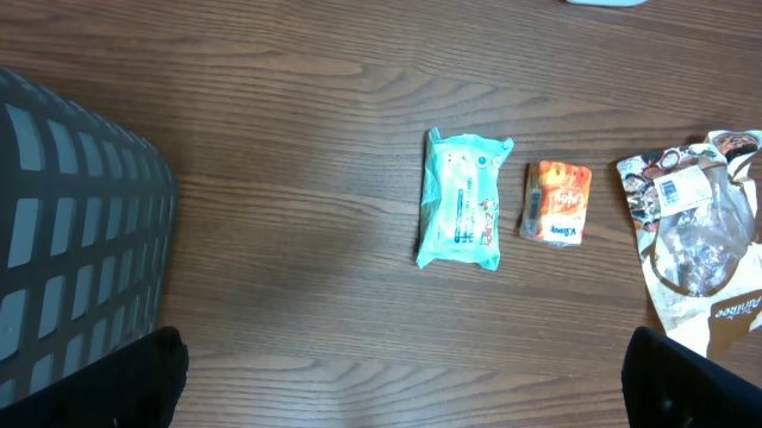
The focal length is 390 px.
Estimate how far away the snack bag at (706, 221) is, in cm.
39.2
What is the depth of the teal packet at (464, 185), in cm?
35.9
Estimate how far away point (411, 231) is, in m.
0.376
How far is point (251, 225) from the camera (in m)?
0.360
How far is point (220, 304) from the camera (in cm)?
36.1
